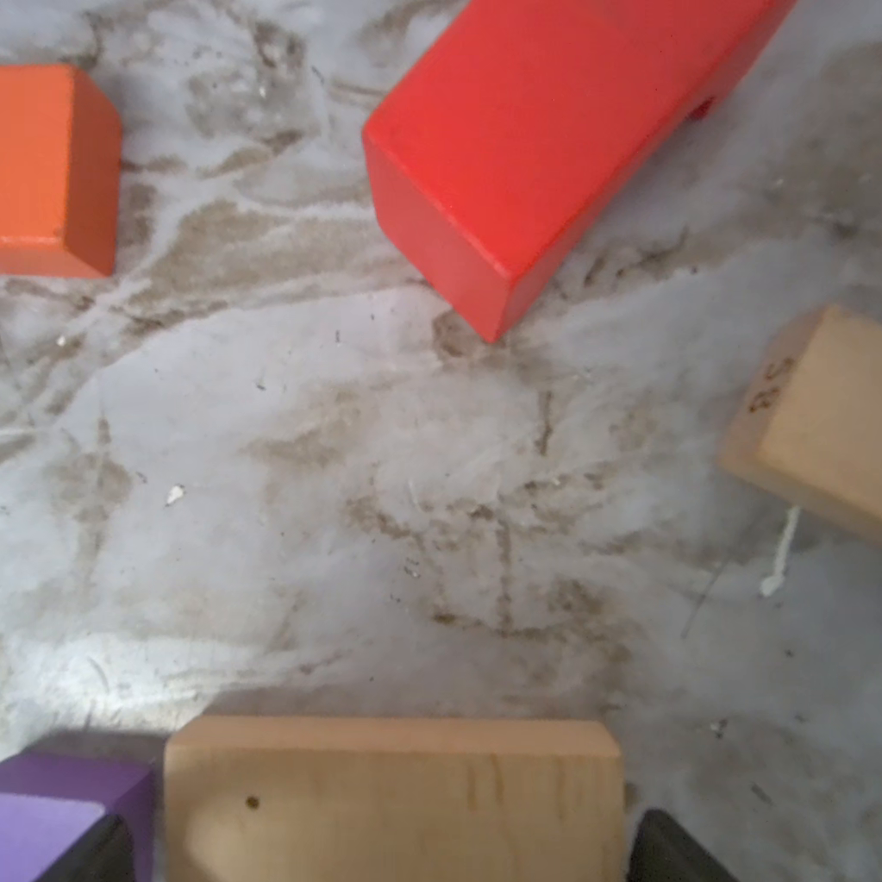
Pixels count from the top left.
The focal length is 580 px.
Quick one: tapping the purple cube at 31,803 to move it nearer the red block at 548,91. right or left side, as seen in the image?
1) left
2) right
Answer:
1
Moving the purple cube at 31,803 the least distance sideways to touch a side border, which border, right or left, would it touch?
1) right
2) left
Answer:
2
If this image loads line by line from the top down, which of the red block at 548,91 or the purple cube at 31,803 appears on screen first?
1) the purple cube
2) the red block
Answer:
2
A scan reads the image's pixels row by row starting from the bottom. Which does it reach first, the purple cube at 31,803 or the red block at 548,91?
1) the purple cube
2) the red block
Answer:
1
